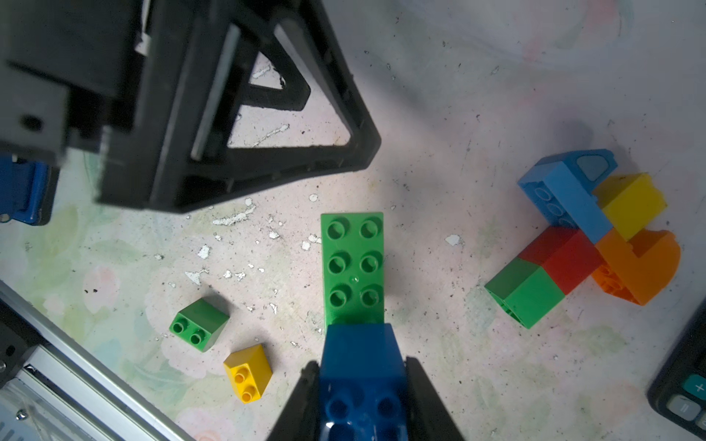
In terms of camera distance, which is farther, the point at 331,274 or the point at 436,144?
the point at 436,144

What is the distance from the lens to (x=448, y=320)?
23.3cm

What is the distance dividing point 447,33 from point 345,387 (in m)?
0.25

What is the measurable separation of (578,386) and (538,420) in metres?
0.05

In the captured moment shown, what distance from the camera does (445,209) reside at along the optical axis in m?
0.22

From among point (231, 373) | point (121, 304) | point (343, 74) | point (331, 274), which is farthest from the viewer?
point (121, 304)

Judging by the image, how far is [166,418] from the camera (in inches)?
9.51

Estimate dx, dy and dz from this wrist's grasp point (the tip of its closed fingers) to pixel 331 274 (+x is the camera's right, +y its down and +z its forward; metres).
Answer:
(-0.013, -0.029, 0.030)

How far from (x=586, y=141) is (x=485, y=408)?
0.25 m

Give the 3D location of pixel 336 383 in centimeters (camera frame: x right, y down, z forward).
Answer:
(-0.7, 4.8, 8.2)

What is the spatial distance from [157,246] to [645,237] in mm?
420

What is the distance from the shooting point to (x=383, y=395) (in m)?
0.08

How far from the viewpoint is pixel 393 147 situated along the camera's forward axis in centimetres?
21.8

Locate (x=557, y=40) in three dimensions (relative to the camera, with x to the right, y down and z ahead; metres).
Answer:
(0.170, -0.149, 0.210)

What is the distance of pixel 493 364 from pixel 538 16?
290 millimetres

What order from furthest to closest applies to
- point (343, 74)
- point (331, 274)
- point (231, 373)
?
point (231, 373) → point (331, 274) → point (343, 74)

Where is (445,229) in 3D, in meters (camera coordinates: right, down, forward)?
(0.080, 0.001, 0.225)

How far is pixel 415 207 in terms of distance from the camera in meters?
0.22

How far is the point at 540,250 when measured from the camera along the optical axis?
210mm

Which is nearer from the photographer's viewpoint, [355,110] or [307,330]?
[355,110]

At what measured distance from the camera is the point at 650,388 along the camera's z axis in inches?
9.35

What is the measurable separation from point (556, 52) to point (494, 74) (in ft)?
0.18

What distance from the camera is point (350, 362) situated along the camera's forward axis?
91 mm

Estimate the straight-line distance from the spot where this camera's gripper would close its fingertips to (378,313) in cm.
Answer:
3.5

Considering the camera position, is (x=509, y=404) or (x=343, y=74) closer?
(x=343, y=74)

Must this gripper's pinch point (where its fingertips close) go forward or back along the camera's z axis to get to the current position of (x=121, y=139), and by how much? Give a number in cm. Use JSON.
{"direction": "back", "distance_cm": 4.3}

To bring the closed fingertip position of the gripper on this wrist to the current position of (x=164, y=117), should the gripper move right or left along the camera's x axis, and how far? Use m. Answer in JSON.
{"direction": "left", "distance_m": 0.042}
